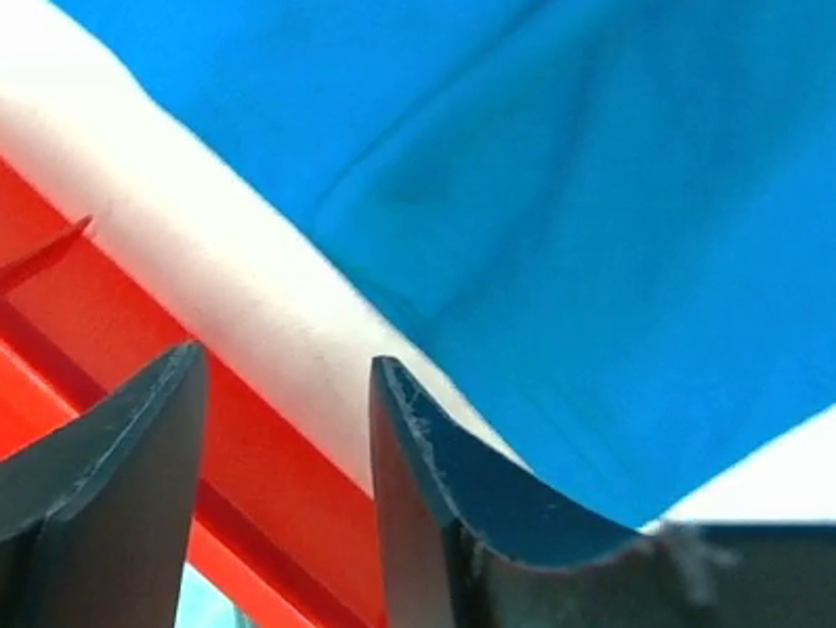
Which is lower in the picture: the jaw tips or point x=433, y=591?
point x=433, y=591
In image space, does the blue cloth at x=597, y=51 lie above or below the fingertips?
above
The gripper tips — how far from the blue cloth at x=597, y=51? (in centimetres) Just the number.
10.9
